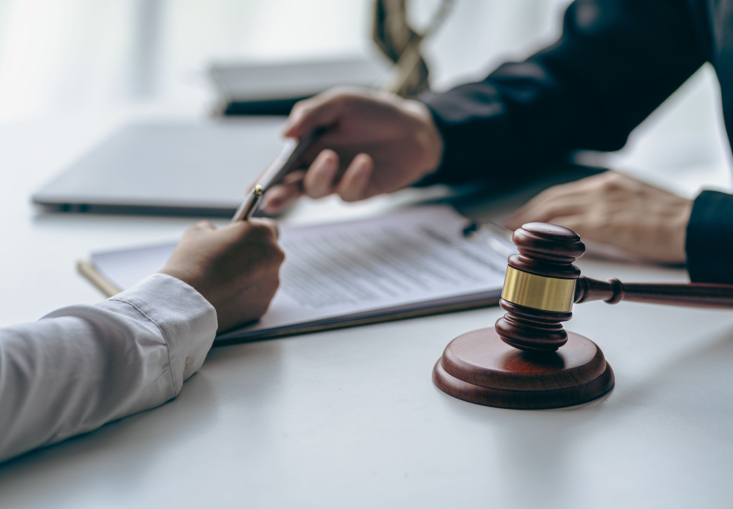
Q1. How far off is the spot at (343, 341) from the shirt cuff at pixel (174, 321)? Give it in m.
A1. 0.126 m

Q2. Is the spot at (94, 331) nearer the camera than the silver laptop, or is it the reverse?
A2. the spot at (94, 331)

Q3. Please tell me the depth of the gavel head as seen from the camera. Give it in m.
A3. 0.614 m

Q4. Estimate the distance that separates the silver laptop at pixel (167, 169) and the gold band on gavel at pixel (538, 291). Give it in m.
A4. 0.560 m

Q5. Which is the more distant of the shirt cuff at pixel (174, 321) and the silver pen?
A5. the silver pen

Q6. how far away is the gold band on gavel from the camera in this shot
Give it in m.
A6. 0.615 m

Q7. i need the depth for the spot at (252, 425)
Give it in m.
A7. 0.603 m

